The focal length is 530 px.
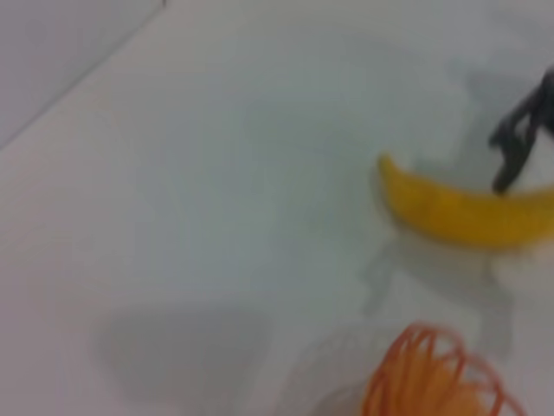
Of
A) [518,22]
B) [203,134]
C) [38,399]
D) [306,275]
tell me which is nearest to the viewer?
[38,399]

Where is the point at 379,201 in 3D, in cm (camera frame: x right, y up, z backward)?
(8.9, 0.7, -43.3)

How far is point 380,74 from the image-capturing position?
0.537 m

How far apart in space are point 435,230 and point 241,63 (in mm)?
261

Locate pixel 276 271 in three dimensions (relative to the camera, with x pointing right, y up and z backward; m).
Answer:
(0.004, -0.045, -0.385)

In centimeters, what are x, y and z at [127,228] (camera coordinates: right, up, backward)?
(-10.9, -1.4, -40.1)

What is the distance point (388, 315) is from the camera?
367 mm

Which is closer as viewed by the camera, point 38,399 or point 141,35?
point 38,399

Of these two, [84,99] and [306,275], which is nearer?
[306,275]

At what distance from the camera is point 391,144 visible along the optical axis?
476 millimetres

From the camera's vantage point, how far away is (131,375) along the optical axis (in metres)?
0.331

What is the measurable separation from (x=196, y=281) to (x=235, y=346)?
5.7 centimetres

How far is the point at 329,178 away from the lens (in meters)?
0.445

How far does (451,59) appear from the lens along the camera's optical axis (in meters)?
0.560

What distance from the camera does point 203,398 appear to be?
32.5cm

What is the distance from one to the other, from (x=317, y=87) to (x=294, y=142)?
3.17 inches

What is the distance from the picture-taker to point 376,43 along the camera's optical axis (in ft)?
1.870

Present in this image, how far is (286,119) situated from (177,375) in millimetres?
254

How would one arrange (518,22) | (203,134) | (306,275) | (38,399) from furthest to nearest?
(518,22)
(203,134)
(306,275)
(38,399)

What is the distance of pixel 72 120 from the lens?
1.537 feet

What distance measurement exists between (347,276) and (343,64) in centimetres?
25.4

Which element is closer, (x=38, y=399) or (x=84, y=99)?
(x=38, y=399)

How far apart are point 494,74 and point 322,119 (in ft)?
0.649
